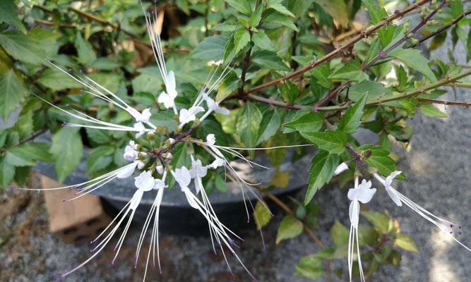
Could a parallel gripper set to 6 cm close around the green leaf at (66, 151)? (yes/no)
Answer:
Yes
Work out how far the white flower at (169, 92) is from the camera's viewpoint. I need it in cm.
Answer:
40.6 cm
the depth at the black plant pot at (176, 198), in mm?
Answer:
565 mm
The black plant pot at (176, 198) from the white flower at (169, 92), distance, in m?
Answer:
0.177 m
